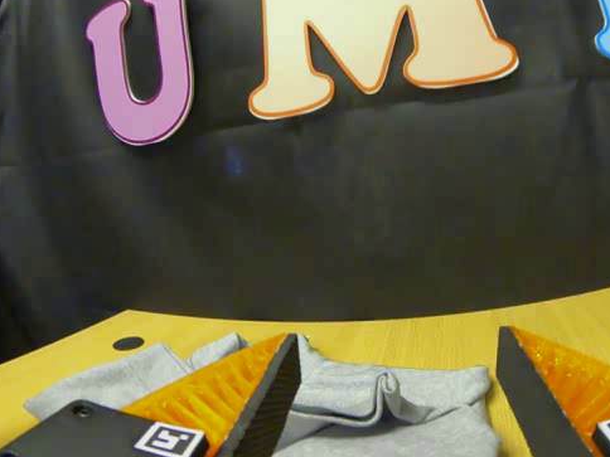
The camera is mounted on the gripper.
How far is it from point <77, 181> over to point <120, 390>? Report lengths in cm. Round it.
Estimated: 46 centimeters.
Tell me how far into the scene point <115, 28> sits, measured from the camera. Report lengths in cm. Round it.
I'd say 59 centimeters.
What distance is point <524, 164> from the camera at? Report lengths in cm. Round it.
About 45 centimeters.
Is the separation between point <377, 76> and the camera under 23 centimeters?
No
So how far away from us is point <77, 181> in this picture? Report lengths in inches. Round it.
The camera is 27 inches from point <77, 181>.
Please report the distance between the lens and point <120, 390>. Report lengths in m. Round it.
0.42 meters, roughly.
